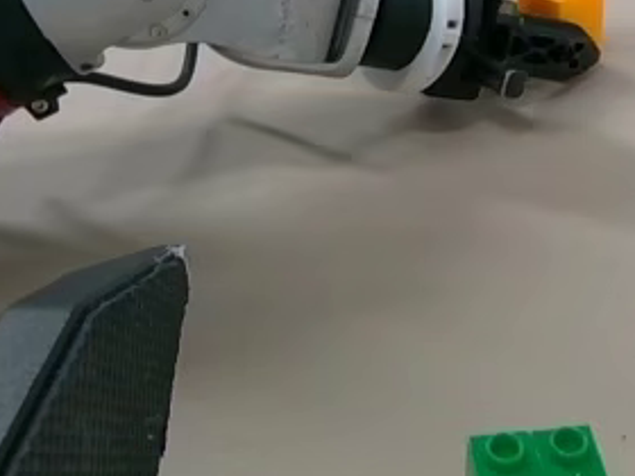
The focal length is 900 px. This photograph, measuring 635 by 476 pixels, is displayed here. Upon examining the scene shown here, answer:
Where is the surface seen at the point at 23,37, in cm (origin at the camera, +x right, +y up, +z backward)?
(-8.3, 5.8, -26.1)

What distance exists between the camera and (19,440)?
60 millimetres

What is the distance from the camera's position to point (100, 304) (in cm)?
7.1

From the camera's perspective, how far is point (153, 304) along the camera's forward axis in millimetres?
81

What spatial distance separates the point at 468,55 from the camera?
34.2 centimetres

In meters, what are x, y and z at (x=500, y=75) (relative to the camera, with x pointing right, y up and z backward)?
(0.073, 0.065, -0.349)

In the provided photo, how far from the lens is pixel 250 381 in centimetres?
16.1

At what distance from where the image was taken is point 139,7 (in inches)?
10.28

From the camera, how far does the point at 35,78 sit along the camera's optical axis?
267 mm

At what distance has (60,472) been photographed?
65 millimetres

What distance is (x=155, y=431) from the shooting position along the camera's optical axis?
8.5 cm
